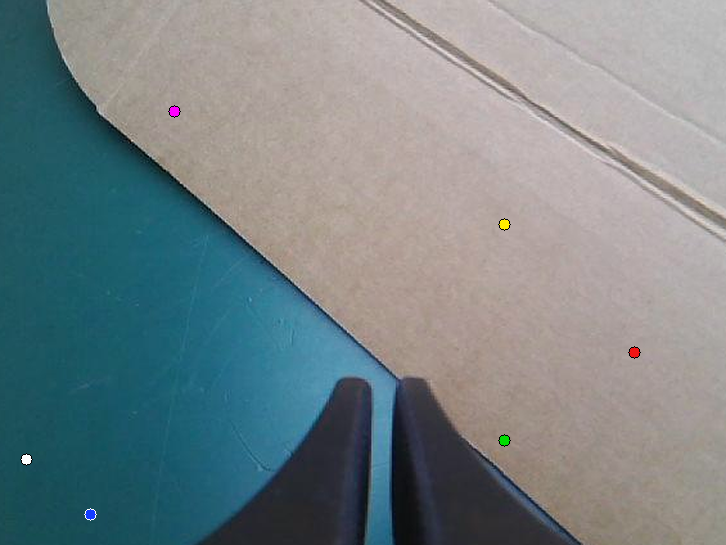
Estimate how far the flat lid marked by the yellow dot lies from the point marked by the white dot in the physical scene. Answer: roughly 7.3 inches
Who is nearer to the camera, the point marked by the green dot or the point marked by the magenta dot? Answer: the point marked by the green dot
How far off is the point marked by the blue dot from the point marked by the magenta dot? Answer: roughly 6.1 inches
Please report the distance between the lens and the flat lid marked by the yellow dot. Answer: roughly 9.1 inches
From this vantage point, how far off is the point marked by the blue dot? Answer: roughly 8.4 inches
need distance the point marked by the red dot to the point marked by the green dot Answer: roughly 2.1 inches
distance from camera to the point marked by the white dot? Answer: roughly 8.7 inches
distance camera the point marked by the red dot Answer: roughly 8.4 inches
